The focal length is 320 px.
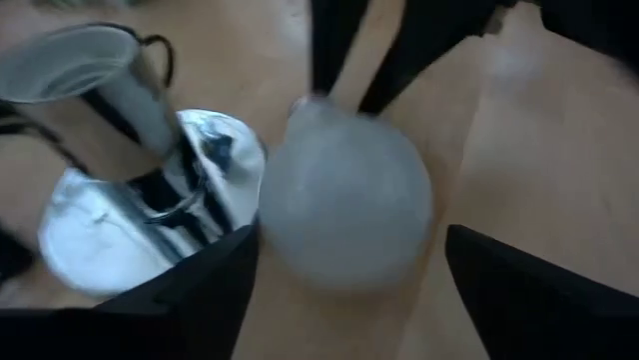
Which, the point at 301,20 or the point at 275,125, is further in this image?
the point at 301,20

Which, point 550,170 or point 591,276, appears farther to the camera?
point 550,170

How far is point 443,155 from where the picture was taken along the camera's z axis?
178mm

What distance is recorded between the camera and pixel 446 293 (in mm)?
131

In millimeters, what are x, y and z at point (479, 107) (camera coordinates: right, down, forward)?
(99, -47, 201)

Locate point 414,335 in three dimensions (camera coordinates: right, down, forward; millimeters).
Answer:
(35, 58, 122)

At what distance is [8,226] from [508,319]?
0.22 metres

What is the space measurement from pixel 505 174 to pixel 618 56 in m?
0.09

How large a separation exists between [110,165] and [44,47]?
0.131ft

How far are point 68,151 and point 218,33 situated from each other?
0.21 meters

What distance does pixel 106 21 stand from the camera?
30.1 centimetres

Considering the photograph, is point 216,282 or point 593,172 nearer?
point 216,282

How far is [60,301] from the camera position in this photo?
13.7 centimetres

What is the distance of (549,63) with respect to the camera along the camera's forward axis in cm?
22.6

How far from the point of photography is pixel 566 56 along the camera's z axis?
0.756ft

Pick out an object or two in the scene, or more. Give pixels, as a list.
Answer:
- unscrewed lightbulb [344, 204]

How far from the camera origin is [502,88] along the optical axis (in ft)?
0.69

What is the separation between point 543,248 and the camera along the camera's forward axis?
5.56 inches
